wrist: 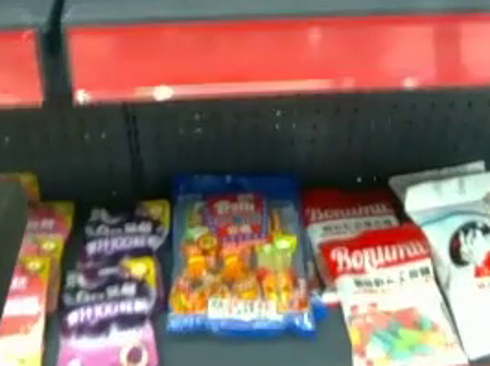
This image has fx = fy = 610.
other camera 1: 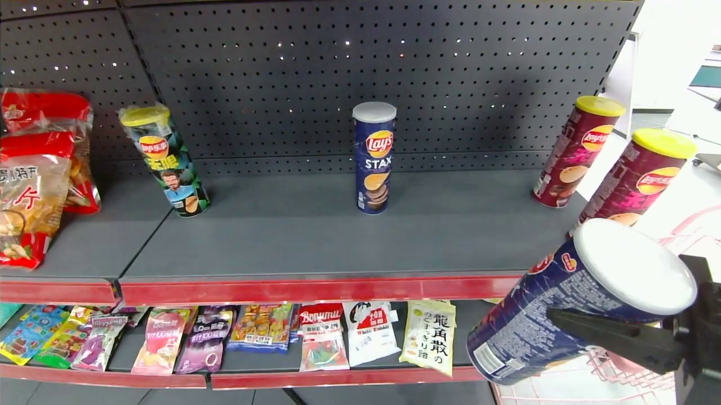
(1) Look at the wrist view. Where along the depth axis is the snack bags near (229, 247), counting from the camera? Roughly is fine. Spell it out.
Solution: Seventy-one centimetres.
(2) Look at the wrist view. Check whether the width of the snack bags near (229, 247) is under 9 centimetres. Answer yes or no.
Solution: No.
